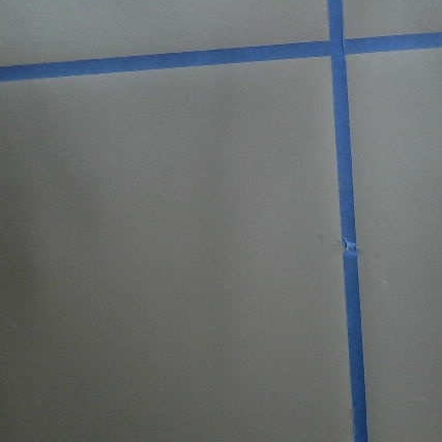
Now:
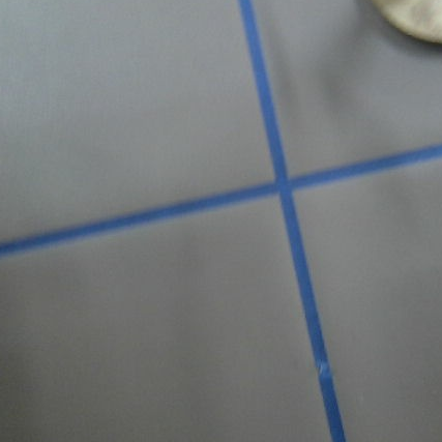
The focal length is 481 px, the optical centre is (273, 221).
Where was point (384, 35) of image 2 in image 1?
out of view
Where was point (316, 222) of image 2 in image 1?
[367, 92]
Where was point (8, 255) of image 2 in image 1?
[31, 80]
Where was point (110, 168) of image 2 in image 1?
out of view
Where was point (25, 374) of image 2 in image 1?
[38, 209]
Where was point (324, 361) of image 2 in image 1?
[352, 240]
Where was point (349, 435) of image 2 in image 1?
[365, 316]
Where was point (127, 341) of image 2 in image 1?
[149, 189]
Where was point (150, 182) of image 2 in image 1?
[193, 22]
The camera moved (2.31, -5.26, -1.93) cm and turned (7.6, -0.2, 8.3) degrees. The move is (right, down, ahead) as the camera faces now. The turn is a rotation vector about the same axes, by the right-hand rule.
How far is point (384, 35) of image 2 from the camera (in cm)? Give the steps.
In image 1: out of view, so can't triangulate
Depth: about 36.2 cm
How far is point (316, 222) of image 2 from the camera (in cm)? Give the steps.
In image 1: (367, 92)
Lens distortion: small
Without the rotation = (367, 92) rotated by (-7.6, 0.2, -8.3) degrees = (352, 146)
Disparity in y = 146 - 222 = -76 px
Pixels from centre = 146 - 221 = -75 px
Depth = (focal length * move down - pixels from centre * move ahead) / disparity = (481 * (-5.26) - (-75) * (-1.93)) / (-76) = (-2530.06 - 144.75) / (-76) = -2674.81 / (-76) = 35.2 cm
